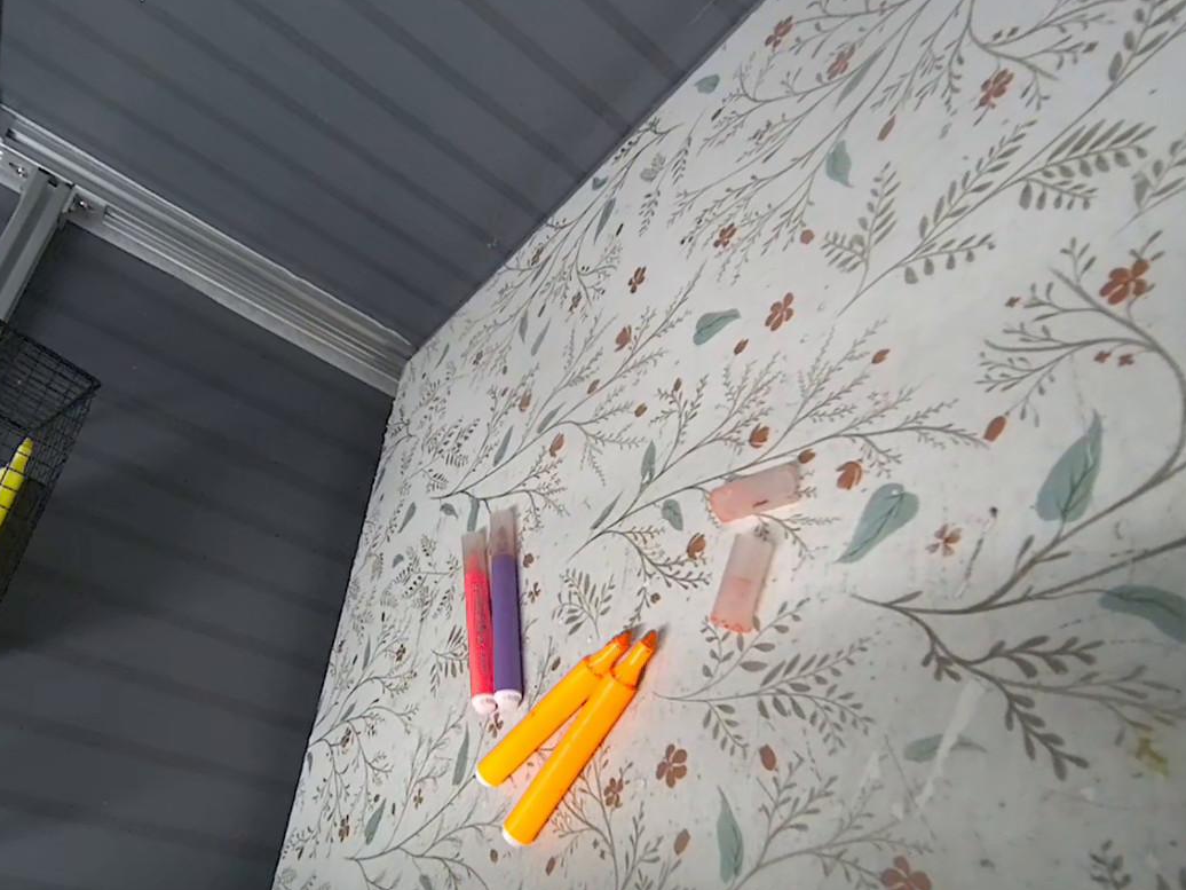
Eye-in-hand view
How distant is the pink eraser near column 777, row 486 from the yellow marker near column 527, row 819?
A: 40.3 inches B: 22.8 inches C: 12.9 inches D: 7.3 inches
D
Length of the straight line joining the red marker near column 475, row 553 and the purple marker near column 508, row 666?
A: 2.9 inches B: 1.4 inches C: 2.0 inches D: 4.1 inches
D
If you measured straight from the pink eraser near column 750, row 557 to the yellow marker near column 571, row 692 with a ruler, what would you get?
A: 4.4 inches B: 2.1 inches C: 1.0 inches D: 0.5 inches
A
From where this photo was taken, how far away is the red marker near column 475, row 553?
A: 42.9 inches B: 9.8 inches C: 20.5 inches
C
